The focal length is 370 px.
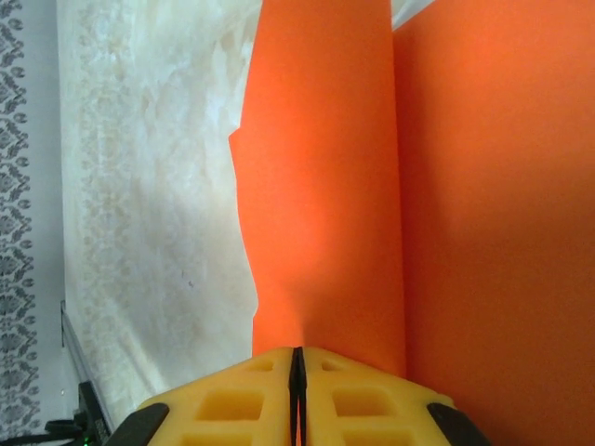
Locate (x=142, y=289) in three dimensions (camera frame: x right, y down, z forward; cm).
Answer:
(-9.7, 3.9, 22.7)

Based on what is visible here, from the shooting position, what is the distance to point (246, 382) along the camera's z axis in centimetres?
7.1

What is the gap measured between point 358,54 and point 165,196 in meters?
0.141

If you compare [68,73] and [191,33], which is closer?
[191,33]

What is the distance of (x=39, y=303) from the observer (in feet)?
1.795

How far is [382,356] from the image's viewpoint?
78 millimetres

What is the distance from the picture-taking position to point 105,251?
30.8cm

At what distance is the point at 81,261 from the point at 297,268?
402 millimetres

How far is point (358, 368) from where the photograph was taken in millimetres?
76

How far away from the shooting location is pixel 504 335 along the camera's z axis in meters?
0.062

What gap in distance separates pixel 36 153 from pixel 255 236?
54.6 centimetres

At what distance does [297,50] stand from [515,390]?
81 millimetres

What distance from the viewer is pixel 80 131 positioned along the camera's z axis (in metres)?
0.371

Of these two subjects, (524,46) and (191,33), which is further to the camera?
(191,33)

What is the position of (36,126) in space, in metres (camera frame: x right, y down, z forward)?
(-0.364, -0.140, 0.504)

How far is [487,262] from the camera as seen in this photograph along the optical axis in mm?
63

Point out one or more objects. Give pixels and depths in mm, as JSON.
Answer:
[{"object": "paper", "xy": [325, 185], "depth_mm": 82}]

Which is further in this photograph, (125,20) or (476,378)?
(125,20)
